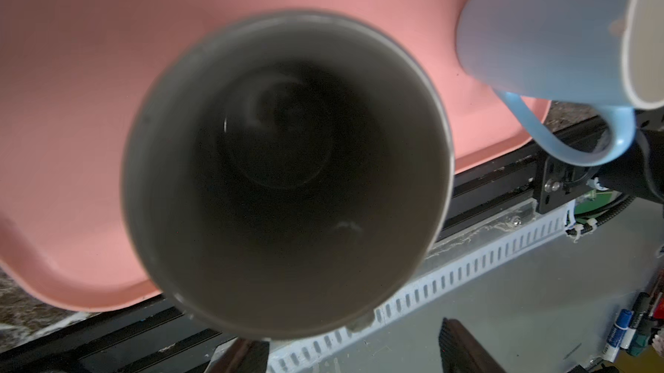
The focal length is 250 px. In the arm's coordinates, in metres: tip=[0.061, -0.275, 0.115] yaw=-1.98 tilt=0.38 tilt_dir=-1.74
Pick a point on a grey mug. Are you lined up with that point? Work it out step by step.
Grey mug: pixel (285, 171)
Where the gripper would land: (301, 215)
Offset right in the image: about -0.008 m
Offset up in the image: about 0.034 m
Image right, in the arm's axes = (cos(yaw), sin(yaw)) = (cos(-1.98), sin(-1.98)) = (-0.398, -0.917)
Image up, in the arm's axes = (-sin(yaw), cos(yaw)) = (0.917, -0.398)
Move = offset right * image right + offset up * image up = -0.008 * (-0.398, -0.917) + 0.034 * (0.917, -0.398) = (0.034, -0.006) m
Target = tip + move = (0.061, -0.275) + (0.034, -0.006) = (0.095, -0.281) m
Length of the move = sqrt(0.034^2 + (-0.006)^2) = 0.035 m
Lined up (within 0.02 m)? 0.035 >= 0.02, so no
